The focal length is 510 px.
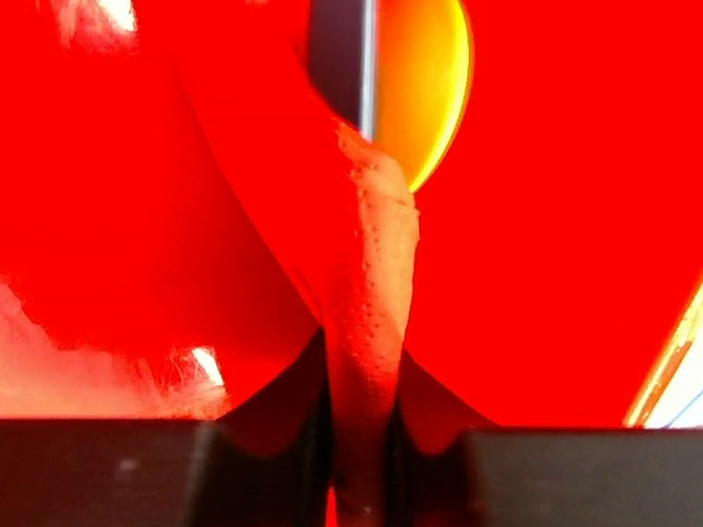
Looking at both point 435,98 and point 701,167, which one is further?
point 435,98

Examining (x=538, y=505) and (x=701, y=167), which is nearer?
(x=538, y=505)

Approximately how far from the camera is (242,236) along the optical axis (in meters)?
0.12

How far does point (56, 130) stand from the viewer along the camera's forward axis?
0.296ft

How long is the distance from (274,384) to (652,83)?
0.08m

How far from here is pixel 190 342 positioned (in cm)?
12.8

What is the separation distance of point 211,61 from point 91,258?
0.152 feet

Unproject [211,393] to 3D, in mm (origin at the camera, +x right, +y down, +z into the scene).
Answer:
(-38, 36, 140)

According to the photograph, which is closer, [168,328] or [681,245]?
[681,245]

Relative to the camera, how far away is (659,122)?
0.269 ft

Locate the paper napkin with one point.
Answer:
(375, 263)

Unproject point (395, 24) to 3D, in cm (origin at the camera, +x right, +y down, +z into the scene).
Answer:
(0.9, -4.9, 10.5)

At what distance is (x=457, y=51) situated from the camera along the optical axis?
10.6 cm

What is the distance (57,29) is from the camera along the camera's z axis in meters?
0.08

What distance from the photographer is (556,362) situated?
0.371ft

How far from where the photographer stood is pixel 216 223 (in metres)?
0.12

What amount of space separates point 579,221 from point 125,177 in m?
0.09
